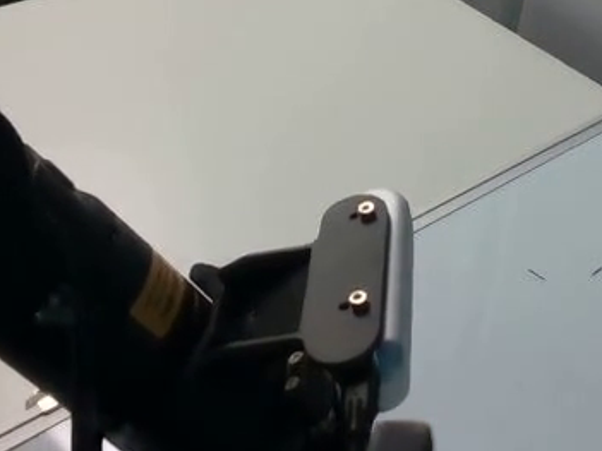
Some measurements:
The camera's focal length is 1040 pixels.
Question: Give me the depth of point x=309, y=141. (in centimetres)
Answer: That's 79.2cm.

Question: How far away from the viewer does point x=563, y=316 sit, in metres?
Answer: Around 0.642m.

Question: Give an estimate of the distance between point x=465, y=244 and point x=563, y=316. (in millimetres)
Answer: Estimated: 87mm.

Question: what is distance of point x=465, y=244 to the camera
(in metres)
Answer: 0.695m, roughly.

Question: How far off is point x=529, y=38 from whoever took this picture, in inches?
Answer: Close to 39.3in.

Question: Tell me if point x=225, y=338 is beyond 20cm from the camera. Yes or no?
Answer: Yes.

